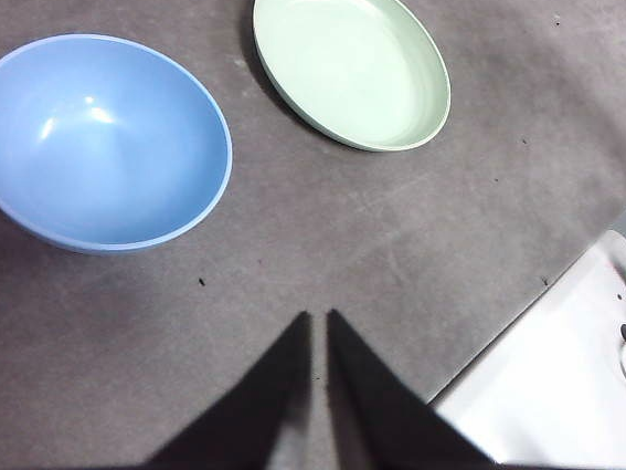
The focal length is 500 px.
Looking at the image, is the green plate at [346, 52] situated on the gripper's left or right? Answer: That's right.
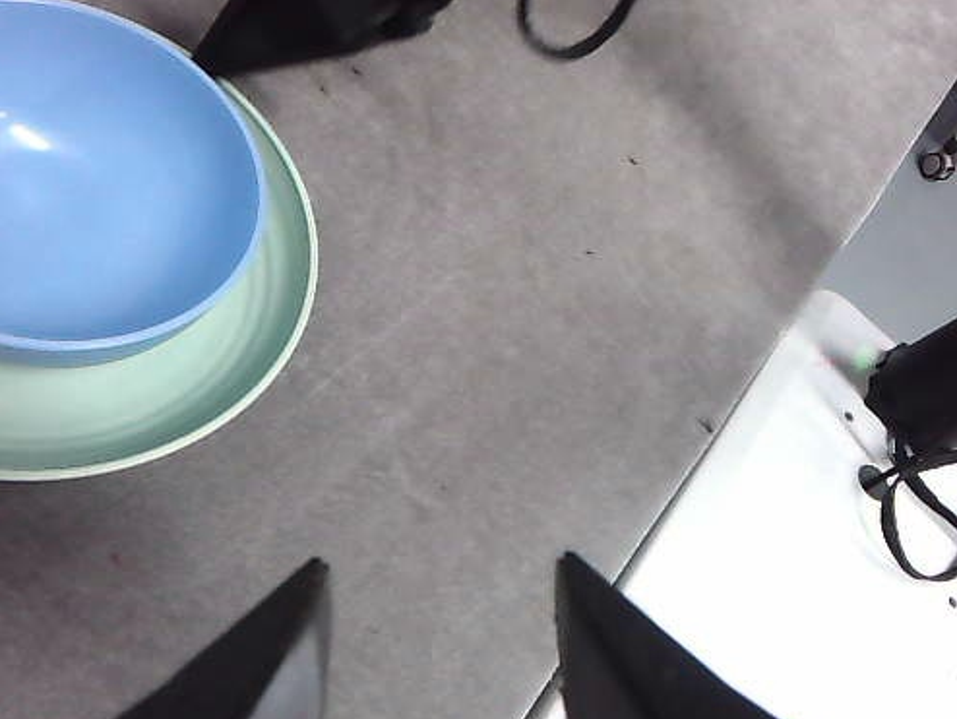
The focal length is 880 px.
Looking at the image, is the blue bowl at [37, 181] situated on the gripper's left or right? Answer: That's left.
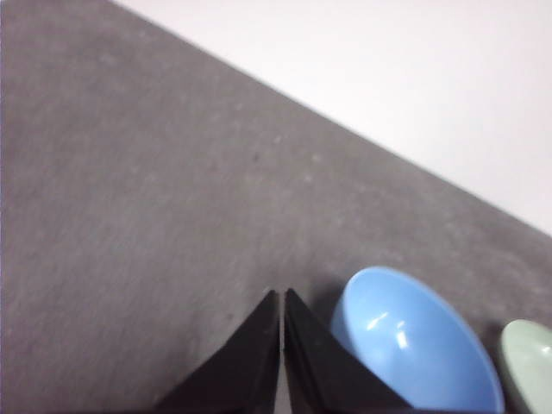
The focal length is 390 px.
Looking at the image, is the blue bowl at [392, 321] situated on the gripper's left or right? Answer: That's right.
